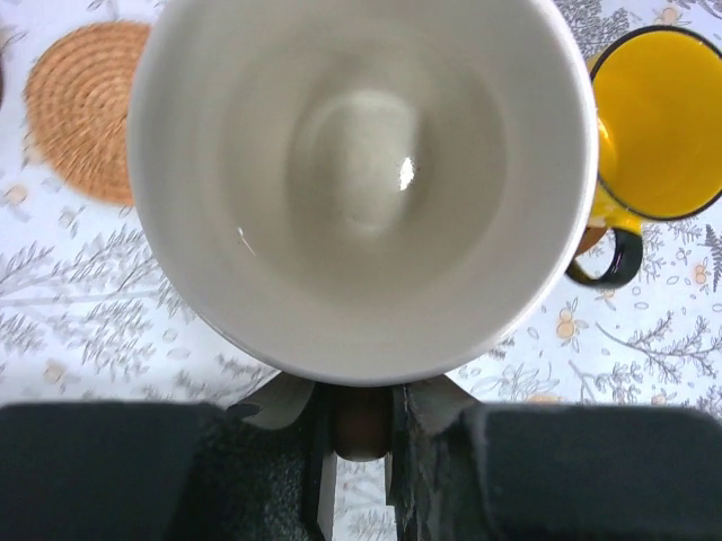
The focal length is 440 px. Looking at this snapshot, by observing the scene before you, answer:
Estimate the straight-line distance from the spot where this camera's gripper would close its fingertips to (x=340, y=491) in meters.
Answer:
0.161

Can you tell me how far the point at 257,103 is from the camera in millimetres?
102

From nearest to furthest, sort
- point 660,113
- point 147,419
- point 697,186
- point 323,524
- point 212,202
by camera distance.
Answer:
point 147,419, point 323,524, point 212,202, point 697,186, point 660,113

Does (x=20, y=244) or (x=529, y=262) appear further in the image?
(x=20, y=244)

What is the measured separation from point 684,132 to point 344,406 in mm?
236

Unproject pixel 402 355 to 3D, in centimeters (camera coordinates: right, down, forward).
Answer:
(0.7, 1.6, 8.7)

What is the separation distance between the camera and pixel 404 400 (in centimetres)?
8.2

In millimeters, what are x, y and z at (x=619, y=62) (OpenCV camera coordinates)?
(125, -105, 215)

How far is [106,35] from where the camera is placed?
0.763 feet

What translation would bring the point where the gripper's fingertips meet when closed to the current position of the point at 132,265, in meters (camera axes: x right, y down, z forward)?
(-0.127, -0.024, 0.091)

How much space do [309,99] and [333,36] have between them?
0.71 inches

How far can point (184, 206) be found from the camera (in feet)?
0.295

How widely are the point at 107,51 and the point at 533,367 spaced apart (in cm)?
31.2

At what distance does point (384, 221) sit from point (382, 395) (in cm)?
4.8

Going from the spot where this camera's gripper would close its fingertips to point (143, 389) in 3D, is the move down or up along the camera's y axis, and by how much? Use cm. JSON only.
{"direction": "down", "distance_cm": 4.4}

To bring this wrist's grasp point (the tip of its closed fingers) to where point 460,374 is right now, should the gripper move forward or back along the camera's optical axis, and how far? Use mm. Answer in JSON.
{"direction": "forward", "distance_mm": 130}

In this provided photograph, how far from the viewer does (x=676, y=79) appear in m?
0.218

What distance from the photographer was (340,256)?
11.4 cm

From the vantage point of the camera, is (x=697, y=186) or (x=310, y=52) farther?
(x=697, y=186)

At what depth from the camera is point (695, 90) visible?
216 mm

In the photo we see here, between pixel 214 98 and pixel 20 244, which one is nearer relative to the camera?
pixel 214 98

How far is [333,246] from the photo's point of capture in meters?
0.117

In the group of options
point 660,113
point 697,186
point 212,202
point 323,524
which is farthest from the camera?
point 660,113

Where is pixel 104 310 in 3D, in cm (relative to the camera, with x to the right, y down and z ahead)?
(-14.2, 1.9, 23.8)

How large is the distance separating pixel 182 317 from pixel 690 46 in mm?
287

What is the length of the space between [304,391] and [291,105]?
2.79 inches

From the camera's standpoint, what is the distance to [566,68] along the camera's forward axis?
8.0 centimetres
